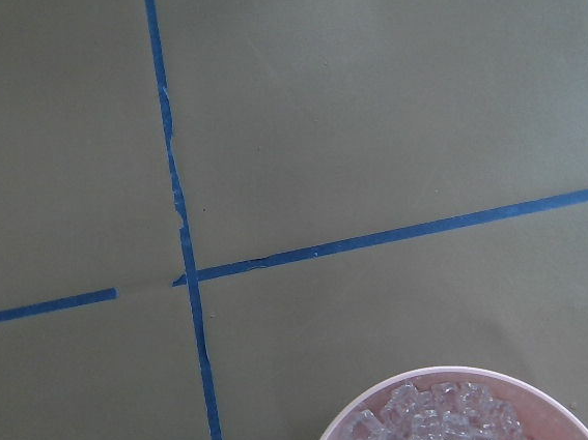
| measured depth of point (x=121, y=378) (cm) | 43.2 |
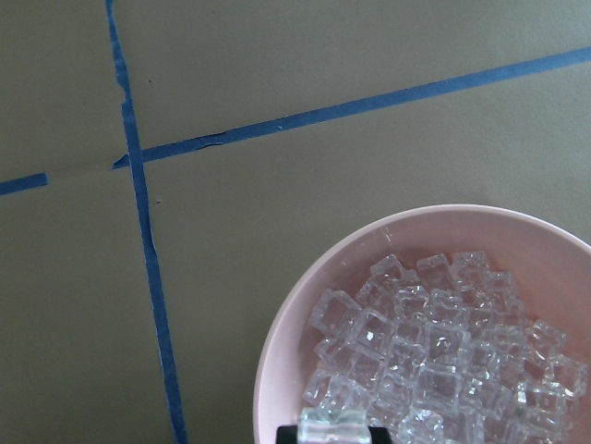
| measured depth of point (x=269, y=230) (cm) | 31.8 |
